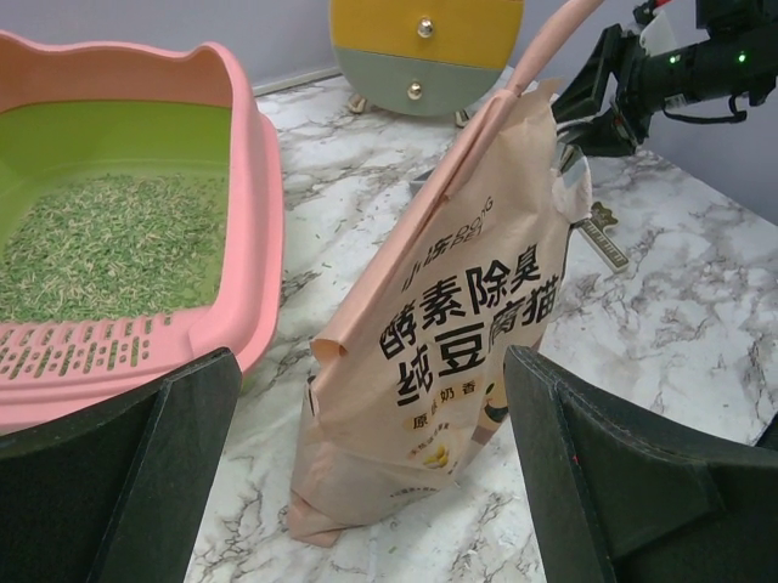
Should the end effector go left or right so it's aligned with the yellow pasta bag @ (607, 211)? I don't see a yellow pasta bag.
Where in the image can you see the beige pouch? (462, 304)
